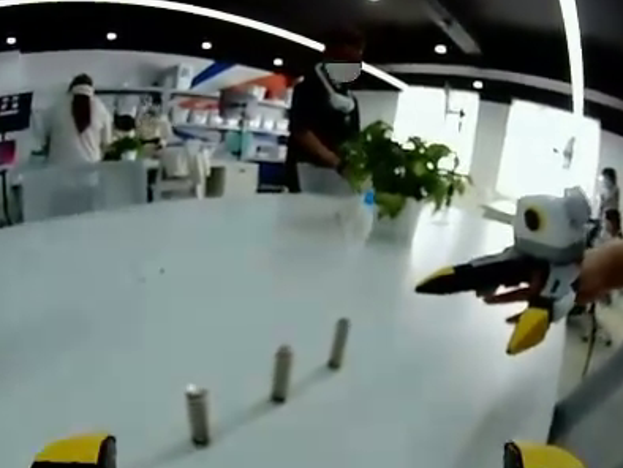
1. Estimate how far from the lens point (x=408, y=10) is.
roughly 3.25 metres
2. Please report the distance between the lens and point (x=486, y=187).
roughly 4.34 metres
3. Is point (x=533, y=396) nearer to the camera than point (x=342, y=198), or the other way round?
point (x=533, y=396)
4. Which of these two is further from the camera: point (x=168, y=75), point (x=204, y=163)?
point (x=168, y=75)
